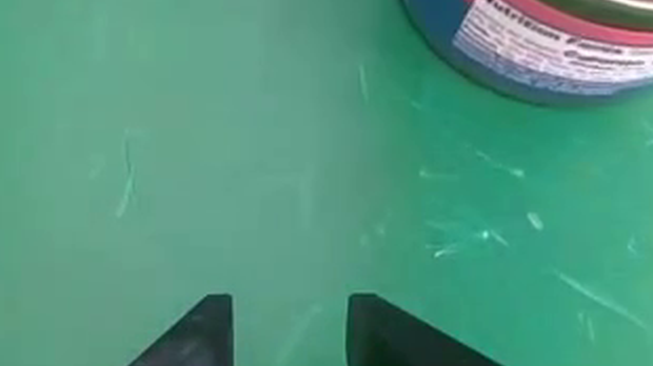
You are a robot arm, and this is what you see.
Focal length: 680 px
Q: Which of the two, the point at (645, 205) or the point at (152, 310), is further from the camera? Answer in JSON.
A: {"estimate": "point at (645, 205)"}
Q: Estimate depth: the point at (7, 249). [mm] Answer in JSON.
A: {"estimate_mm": 144}
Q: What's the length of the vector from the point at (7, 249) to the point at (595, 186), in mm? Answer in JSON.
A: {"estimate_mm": 135}
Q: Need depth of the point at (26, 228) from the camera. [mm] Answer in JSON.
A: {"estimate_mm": 146}
